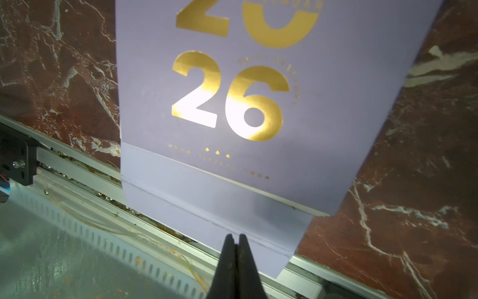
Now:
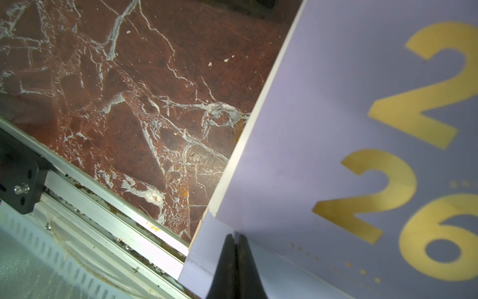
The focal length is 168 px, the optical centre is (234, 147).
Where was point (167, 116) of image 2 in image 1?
[111, 77]
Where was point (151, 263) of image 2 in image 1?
[128, 208]
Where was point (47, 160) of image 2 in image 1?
[34, 139]
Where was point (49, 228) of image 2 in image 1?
[47, 193]
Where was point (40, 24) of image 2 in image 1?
[2, 22]
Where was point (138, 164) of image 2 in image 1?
[99, 125]
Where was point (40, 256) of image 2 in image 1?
[47, 218]
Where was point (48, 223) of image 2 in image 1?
[45, 189]
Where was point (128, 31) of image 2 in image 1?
[66, 10]
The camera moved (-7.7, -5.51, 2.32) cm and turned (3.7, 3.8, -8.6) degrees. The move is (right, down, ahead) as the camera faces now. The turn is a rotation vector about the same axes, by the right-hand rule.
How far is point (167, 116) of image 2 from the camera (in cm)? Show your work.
In image 1: (111, 77)
Lens distortion: small, but non-square pixels can throw off triangulation
Depth ≈ 16.6 cm
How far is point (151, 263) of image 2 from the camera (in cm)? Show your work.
In image 1: (128, 208)
Lens distortion: small, but non-square pixels can throw off triangulation
Depth ≈ 19.1 cm
